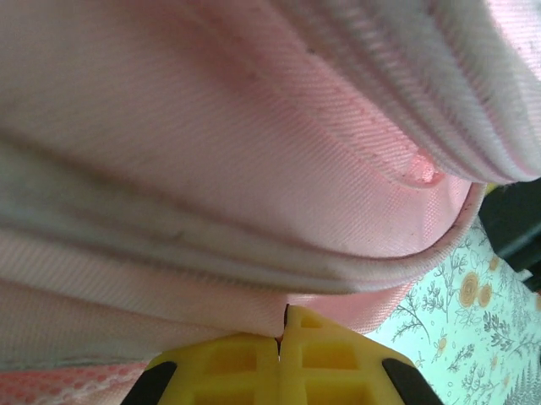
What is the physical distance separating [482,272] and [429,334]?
10.5 cm

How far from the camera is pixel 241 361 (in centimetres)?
6.9

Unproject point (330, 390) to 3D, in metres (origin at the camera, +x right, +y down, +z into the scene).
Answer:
(0.010, 0.033, 0.058)

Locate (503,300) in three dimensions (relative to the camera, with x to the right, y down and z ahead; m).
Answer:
(0.284, 0.121, 0.403)

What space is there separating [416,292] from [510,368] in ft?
0.90

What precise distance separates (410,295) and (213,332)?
26.8cm

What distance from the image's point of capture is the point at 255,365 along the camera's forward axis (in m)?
0.06

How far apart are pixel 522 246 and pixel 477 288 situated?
0.20m

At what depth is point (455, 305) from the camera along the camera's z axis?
0.34 metres

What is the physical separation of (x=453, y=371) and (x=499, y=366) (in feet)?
0.38

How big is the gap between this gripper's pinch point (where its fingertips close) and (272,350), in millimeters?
27

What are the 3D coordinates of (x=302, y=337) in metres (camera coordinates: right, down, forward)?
(0.006, 0.029, 0.071)

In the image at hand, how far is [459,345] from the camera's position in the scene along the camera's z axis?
35.5cm

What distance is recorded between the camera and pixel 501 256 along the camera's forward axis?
198 mm

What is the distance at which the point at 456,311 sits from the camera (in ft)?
1.12

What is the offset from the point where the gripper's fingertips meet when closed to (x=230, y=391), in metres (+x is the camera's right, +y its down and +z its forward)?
(-0.009, -0.001, -0.036)

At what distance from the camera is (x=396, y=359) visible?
63 mm

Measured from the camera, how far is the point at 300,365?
2.42 inches

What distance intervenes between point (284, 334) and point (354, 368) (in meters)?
0.02

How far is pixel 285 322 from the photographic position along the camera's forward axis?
78 millimetres
